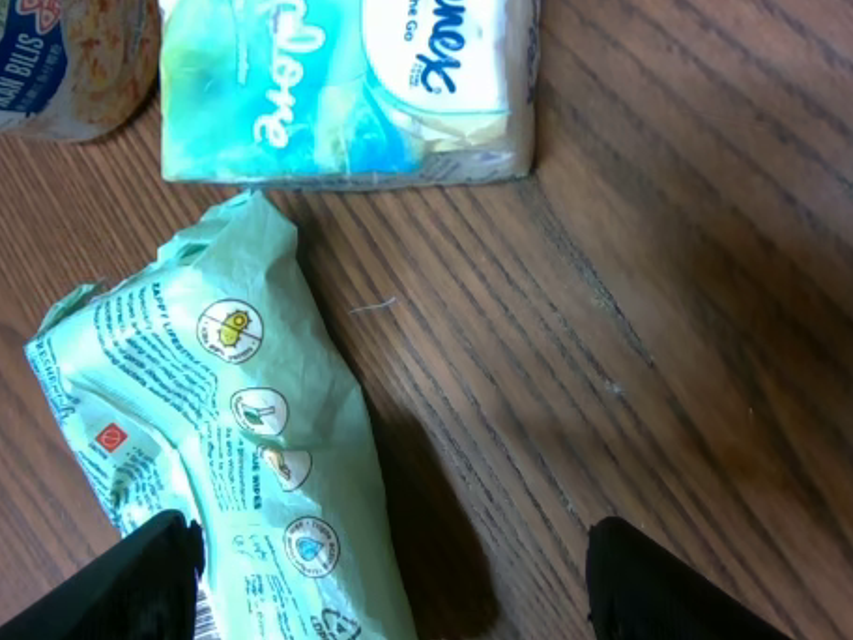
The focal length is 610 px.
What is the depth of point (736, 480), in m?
0.112
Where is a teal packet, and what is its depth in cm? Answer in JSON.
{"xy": [201, 388], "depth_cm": 13.1}
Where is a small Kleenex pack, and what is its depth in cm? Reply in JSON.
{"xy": [343, 88], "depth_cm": 10.6}
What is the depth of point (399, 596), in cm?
13.1
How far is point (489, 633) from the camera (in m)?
0.137
